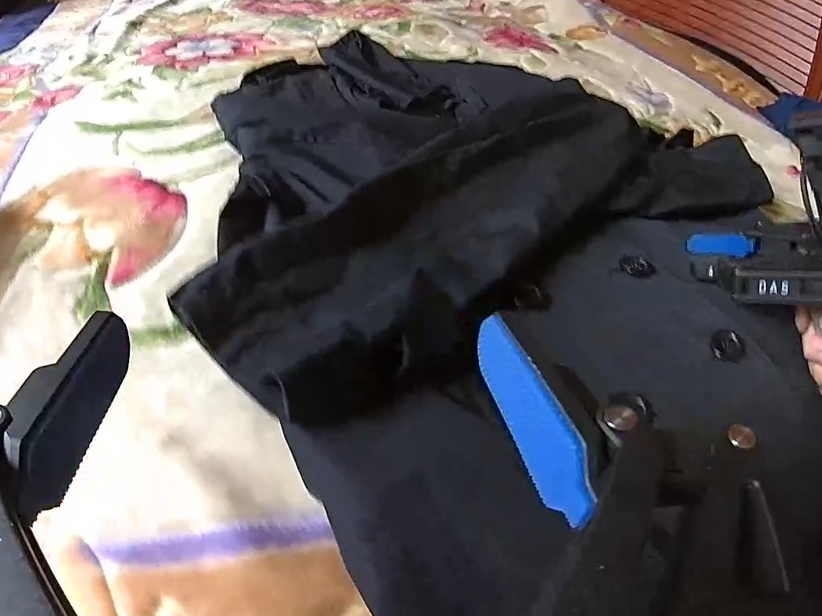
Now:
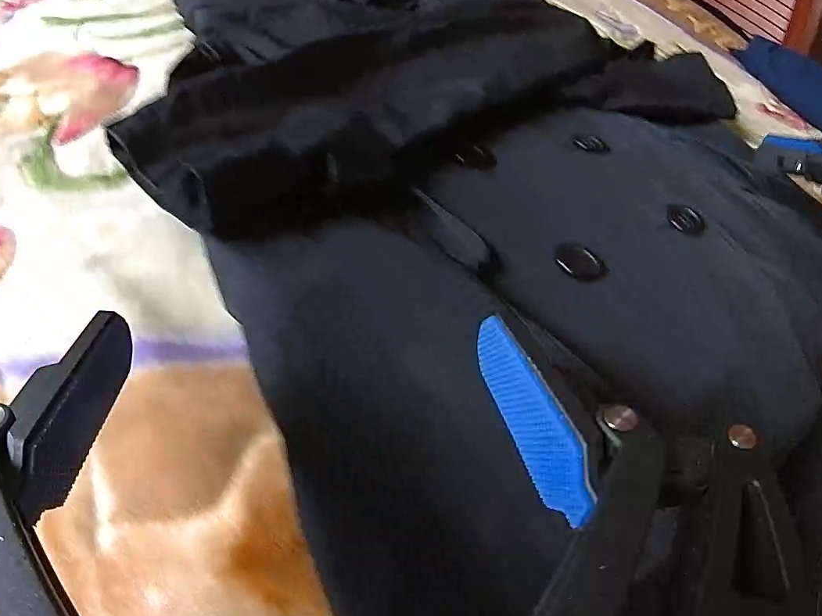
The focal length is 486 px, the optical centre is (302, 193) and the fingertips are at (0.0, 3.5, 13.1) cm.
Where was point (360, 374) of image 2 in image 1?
[439, 558]
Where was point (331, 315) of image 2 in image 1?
[409, 502]
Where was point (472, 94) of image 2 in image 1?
[528, 231]
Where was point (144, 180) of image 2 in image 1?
[216, 358]
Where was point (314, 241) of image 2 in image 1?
[387, 420]
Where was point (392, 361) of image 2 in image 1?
[469, 545]
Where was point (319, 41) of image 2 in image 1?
[374, 179]
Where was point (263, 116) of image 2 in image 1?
[325, 273]
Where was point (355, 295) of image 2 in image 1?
[430, 479]
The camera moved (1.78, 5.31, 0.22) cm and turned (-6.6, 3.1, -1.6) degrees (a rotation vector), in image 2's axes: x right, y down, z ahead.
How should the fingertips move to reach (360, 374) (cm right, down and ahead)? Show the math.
In image 1: (439, 558)
Lens distortion: too large to triangulate
Estimated depth ≈ 13.8 cm
Right of the camera ≈ 1.7 cm
Down from the camera ≈ 5.4 cm
From the fingertips = (right, down, depth) - fingertips = (1.7, 5.4, 13.8) - (0.0, 3.5, 13.1) = (1.7, 1.9, 0.7) cm
Between the fingers? no
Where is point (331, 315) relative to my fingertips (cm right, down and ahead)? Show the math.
In image 1: (409, 502)
Lens distortion: too large to triangulate
Estimated depth ≈ 15.5 cm
Right of the camera = (x - centre x) × depth / focal length = (331 - 302) × 15.5 / 486 = 0.9 cm
Down from the camera = (y - centre y) × depth / focal length = (315 - 193) × 15.5 / 486 = 3.9 cm
From the fingertips = (right, down, depth) - fingertips = (0.9, 3.9, 15.5) - (0.0, 3.5, 13.1) = (0.9, 0.4, 2.4) cm
Between the fingers? no
